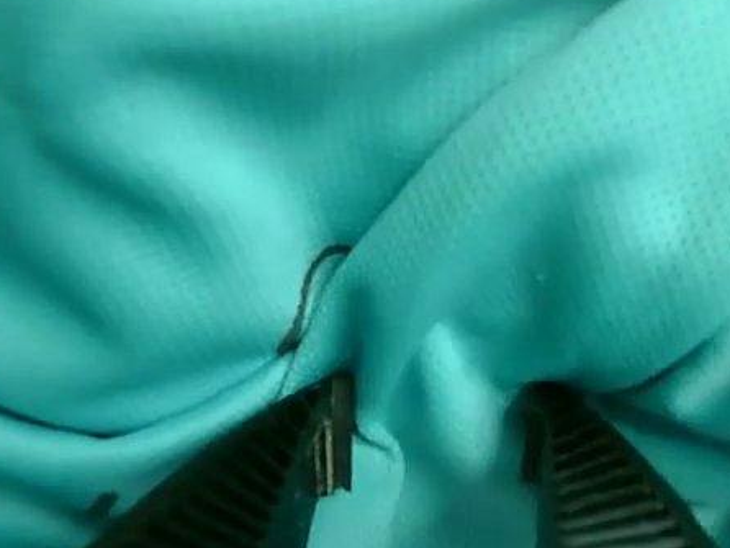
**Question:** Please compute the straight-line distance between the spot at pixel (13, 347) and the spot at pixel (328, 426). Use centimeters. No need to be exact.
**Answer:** It's about 5 cm.

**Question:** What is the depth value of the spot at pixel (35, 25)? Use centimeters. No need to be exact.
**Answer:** 10 cm.

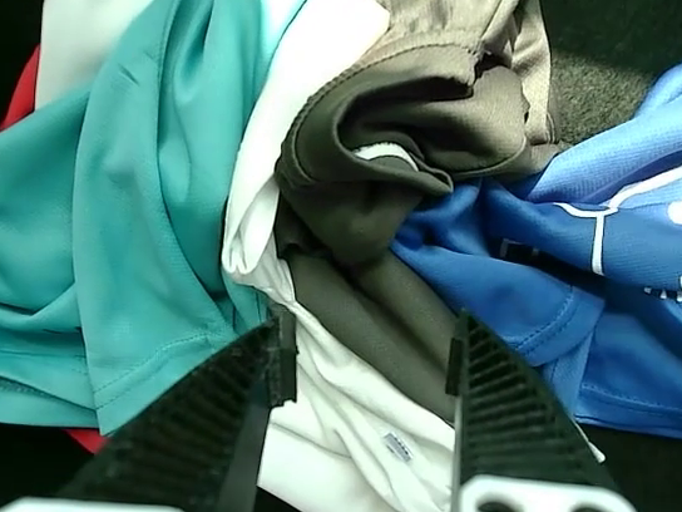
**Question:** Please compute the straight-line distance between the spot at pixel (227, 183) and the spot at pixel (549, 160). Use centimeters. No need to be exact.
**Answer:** It's about 13 cm.

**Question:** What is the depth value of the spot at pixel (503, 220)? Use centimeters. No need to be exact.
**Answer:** 24 cm.

